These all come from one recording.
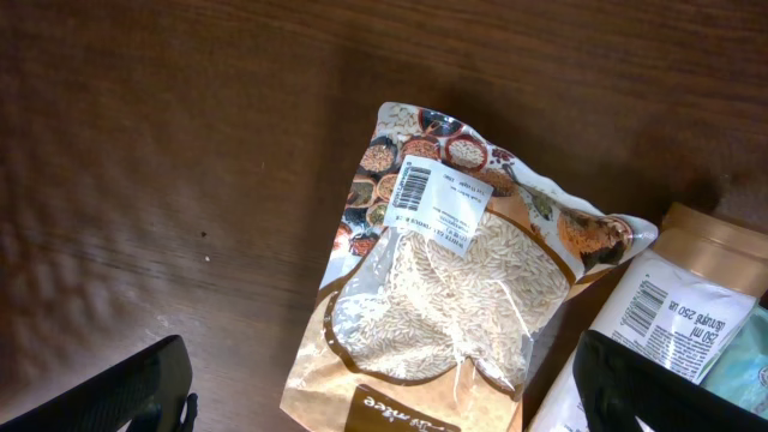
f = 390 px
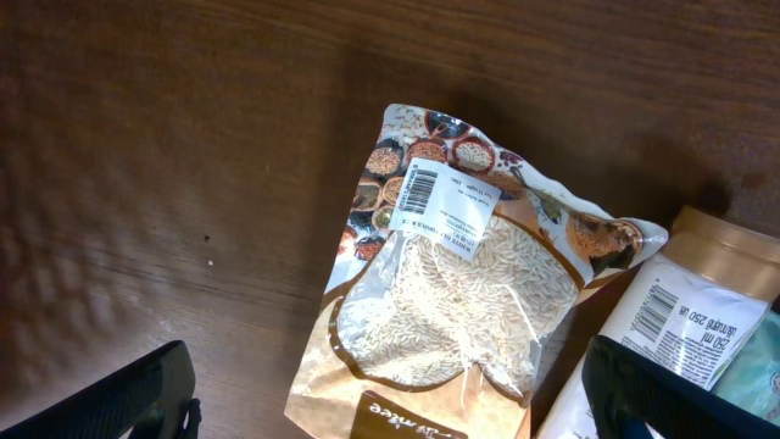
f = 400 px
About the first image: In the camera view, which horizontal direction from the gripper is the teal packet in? right
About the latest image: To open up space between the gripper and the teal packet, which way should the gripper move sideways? left
